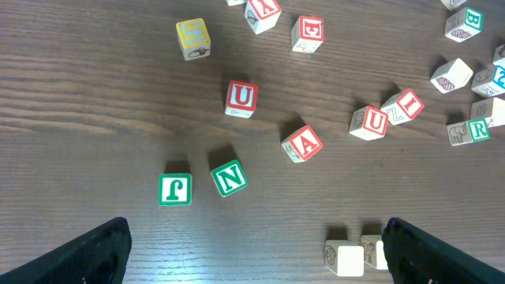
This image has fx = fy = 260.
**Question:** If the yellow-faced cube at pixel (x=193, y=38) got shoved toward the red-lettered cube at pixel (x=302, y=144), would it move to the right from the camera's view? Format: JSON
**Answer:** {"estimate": "yes"}

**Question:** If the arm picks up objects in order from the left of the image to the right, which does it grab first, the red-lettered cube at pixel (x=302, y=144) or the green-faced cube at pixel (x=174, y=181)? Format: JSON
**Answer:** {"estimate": "the green-faced cube"}

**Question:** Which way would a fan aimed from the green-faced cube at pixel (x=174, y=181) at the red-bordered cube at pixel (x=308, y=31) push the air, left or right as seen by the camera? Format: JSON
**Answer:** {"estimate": "right"}

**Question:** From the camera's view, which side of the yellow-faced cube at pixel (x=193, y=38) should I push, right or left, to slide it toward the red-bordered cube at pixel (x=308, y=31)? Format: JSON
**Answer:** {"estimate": "left"}

